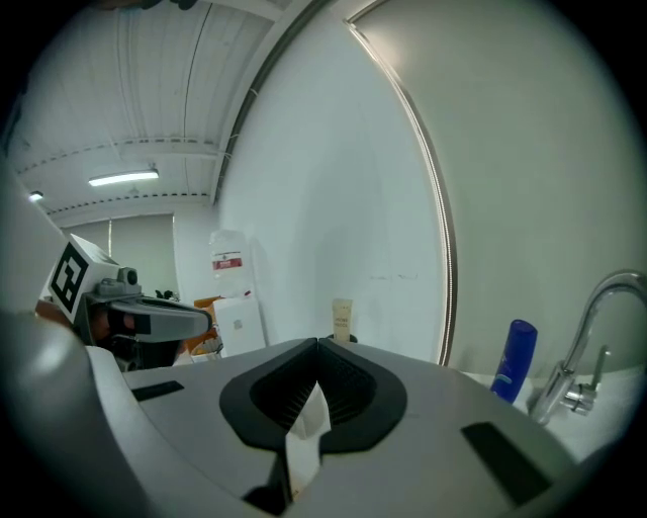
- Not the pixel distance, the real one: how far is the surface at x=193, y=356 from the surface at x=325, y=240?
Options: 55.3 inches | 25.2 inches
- 55.3 inches
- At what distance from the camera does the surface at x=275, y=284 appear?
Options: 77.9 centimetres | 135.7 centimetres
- 77.9 centimetres
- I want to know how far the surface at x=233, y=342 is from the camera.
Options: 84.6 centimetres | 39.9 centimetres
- 84.6 centimetres
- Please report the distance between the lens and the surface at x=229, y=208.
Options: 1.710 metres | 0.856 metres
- 1.710 metres
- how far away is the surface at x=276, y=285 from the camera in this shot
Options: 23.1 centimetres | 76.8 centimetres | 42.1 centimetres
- 76.8 centimetres
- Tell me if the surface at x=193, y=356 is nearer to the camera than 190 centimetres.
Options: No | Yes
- Yes
